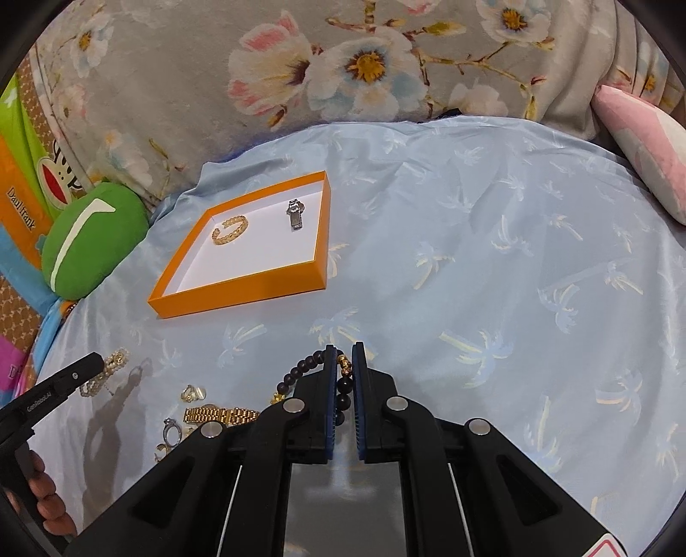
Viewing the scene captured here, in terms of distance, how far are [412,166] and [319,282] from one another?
223 mm

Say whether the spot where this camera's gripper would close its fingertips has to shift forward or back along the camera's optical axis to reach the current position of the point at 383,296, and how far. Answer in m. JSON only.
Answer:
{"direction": "forward", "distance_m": 0.077}

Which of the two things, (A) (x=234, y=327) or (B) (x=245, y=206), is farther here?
(B) (x=245, y=206)

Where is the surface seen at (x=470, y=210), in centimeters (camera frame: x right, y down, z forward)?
(13.3, -8.3, 24.9)

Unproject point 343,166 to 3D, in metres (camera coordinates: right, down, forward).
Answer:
(-0.002, -0.185, 0.373)

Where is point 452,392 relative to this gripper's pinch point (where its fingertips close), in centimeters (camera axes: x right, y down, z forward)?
(6.3, 2.5, 1.0)

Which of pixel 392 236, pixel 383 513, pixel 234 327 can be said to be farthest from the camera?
pixel 392 236

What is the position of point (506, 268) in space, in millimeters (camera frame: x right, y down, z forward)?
(133, -16, 190)

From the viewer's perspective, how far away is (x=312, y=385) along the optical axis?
0.302 ft

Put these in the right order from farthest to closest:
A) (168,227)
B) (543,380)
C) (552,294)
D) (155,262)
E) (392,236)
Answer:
(168,227) > (155,262) > (392,236) > (552,294) > (543,380)

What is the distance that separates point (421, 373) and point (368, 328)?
5.3 centimetres

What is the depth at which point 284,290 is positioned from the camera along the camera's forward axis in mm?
228

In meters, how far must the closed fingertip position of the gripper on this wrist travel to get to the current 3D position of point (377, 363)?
0.044

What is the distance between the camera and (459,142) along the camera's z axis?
13.21 inches

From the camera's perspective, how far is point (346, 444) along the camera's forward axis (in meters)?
0.132

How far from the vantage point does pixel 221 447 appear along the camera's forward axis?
2.33 inches

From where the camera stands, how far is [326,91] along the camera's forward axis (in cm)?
39.1

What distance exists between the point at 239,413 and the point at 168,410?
0.080 m

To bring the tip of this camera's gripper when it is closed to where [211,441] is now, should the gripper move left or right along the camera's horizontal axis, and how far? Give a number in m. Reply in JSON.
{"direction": "left", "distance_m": 0.039}

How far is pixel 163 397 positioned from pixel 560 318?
0.328 m

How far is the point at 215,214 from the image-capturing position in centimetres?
38.7

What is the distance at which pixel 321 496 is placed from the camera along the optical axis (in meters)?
0.112

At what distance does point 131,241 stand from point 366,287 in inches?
23.43

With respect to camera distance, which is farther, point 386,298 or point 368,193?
point 368,193

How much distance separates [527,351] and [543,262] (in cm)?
9.6

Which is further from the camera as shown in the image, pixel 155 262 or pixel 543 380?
pixel 155 262

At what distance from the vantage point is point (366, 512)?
0.101 m
